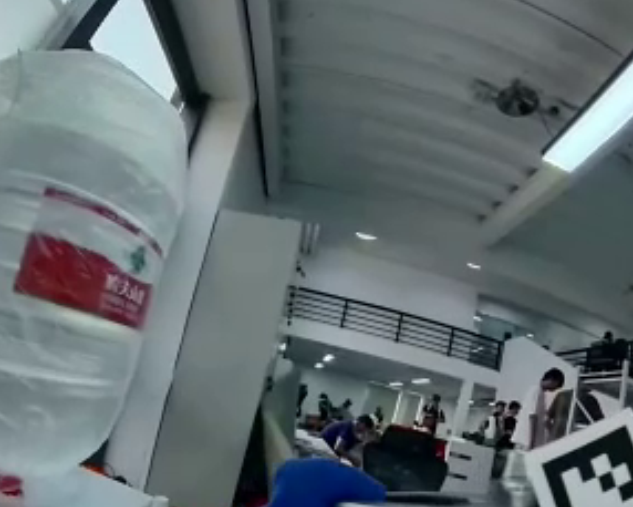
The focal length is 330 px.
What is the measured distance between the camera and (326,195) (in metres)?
3.247

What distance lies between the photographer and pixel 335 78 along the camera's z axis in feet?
7.130

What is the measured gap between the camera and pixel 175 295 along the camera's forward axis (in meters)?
1.506

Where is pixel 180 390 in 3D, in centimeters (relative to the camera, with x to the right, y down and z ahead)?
(-60.2, 59.4, 131.6)

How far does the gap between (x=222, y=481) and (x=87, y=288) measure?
1.318 meters

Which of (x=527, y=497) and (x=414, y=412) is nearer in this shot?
(x=527, y=497)

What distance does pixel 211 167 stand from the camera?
1.824m

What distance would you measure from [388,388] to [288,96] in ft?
14.636

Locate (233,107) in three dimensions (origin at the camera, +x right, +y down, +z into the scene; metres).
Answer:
(-0.452, -0.889, 2.023)

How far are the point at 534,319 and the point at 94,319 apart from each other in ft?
20.277

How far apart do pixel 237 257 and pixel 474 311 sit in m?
5.006

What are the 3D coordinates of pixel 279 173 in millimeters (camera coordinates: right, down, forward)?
(-291, -676, 2950)

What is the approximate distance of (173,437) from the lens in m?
1.222

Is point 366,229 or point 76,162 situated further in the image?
point 366,229

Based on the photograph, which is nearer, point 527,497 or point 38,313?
point 527,497

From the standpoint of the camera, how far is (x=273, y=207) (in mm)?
3163

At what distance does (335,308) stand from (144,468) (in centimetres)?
453.6

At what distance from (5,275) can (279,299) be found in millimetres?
1352

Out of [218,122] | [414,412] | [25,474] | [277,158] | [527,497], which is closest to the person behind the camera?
[527,497]

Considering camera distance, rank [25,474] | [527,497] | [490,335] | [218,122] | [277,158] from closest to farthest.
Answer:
[527,497] < [25,474] < [218,122] < [277,158] < [490,335]

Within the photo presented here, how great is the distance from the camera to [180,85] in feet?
6.045

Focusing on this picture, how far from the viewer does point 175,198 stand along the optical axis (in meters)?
0.387

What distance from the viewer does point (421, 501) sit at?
7.83 inches
